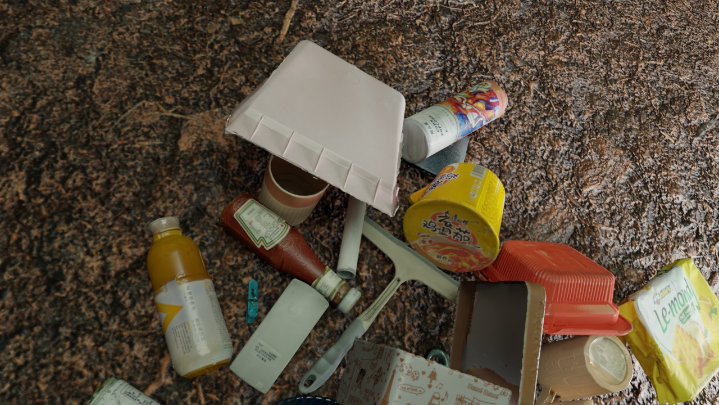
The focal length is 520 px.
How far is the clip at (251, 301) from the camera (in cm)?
65.7
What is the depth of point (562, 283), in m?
0.680
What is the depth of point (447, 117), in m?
0.793
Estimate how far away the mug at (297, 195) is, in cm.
70.0
